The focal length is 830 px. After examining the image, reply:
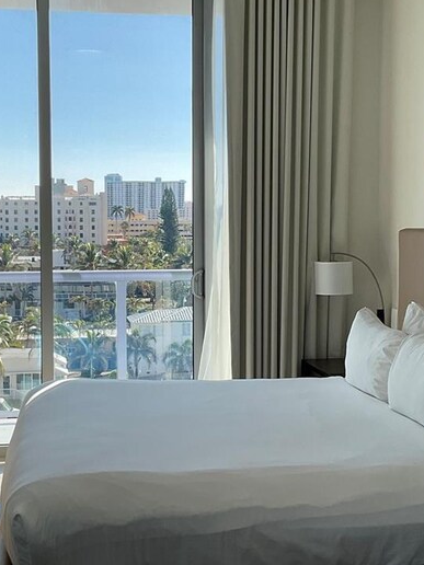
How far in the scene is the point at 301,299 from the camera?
5043 mm

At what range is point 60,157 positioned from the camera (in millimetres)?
4991

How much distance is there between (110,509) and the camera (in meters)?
2.49

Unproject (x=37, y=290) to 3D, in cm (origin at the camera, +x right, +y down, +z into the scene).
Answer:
(-106, 5, 502)

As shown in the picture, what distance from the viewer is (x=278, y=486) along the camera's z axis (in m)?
2.62

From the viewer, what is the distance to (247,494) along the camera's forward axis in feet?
8.46

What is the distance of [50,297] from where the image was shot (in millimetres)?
5003

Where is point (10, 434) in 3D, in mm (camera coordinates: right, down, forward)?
(-1228, 924, 5045)

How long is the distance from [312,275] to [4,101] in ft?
6.95

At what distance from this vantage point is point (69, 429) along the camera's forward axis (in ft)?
10.3

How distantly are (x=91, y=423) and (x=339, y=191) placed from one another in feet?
8.02

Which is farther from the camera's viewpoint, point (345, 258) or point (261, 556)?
point (345, 258)

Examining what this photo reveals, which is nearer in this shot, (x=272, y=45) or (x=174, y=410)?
(x=174, y=410)

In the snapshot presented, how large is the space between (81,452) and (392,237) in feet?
9.06

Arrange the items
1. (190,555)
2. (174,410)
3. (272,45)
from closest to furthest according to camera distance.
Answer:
(190,555) → (174,410) → (272,45)

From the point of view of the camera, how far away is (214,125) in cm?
502

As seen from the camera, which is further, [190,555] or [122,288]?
[122,288]

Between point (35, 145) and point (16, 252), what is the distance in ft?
2.15

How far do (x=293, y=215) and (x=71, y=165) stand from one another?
1.37 meters

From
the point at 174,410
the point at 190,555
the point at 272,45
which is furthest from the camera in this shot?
the point at 272,45

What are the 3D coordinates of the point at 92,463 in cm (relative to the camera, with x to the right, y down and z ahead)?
(-39, 59, 272)

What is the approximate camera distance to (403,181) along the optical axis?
4.80 meters

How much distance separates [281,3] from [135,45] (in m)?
0.91
